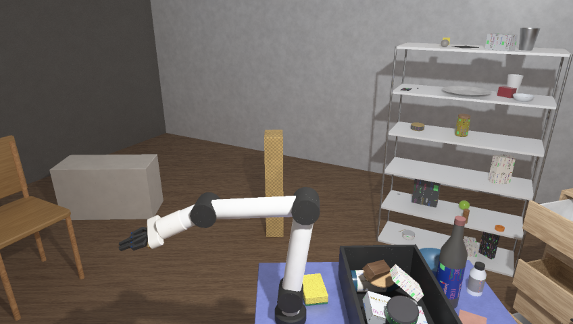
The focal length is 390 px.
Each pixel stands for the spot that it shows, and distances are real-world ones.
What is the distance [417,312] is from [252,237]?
73.62 inches

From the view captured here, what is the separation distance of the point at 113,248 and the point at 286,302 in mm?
1981

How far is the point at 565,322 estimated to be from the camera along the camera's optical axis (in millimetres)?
1615

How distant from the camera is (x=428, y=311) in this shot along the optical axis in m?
1.20

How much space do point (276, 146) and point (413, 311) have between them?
5.396ft

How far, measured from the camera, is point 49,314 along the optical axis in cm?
211.2

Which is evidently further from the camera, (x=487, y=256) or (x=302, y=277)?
(x=487, y=256)

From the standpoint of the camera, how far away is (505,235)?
7.672 ft

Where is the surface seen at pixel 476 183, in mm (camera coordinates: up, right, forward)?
(-130, 1158, 2393)

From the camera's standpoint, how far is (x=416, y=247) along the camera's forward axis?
1.32 meters

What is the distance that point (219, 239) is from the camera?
2.78 meters

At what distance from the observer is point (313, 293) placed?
48.69 inches

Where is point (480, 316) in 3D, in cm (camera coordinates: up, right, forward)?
(-46.6, 58.6, 118.6)

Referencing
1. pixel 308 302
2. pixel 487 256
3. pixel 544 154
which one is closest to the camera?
pixel 308 302

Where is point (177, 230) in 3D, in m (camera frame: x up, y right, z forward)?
(-0.191, -0.304, 1.094)

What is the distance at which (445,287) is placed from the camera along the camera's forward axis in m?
1.19

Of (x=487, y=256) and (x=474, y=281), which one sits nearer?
(x=474, y=281)

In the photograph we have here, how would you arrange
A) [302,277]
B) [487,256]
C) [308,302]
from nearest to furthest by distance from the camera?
[302,277], [308,302], [487,256]

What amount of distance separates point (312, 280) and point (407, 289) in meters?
0.32

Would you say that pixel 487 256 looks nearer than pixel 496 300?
No

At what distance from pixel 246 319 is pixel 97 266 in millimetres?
1095

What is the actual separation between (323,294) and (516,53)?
1640mm

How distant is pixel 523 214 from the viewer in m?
2.52
